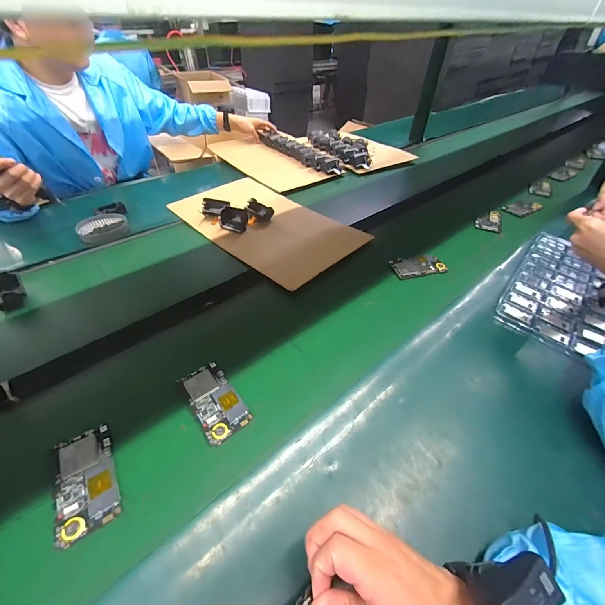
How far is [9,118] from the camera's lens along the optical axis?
0.771 metres

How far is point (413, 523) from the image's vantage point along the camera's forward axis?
1.147ft

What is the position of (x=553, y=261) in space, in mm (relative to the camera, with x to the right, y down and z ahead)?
(585, -94, 707)

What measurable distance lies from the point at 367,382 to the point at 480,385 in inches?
7.10

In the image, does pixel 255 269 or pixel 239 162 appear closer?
pixel 255 269

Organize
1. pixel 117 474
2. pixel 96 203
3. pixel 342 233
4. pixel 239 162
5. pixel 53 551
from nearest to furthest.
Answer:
pixel 53 551
pixel 117 474
pixel 342 233
pixel 96 203
pixel 239 162

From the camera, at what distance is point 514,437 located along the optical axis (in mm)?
431

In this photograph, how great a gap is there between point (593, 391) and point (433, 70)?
1.293 m

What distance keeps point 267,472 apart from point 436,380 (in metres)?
0.290

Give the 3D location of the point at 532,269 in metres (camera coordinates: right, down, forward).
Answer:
(0.516, -0.073, 0.680)

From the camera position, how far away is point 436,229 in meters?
1.037

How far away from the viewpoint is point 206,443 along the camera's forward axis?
0.406 metres

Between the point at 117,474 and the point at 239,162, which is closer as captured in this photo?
the point at 117,474

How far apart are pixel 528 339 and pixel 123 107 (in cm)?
126.2

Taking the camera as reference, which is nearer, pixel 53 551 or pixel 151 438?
pixel 53 551

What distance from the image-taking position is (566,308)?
0.604 m

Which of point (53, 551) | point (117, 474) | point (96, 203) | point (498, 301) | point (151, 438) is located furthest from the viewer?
point (96, 203)

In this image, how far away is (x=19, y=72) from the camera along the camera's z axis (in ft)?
2.484

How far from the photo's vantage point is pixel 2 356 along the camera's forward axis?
59.6 centimetres

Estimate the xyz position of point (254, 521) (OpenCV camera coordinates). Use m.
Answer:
(-0.054, 0.247, 0.342)

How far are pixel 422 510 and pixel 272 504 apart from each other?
17.7 centimetres

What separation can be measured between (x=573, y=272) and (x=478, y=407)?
467 millimetres

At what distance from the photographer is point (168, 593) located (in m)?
0.296
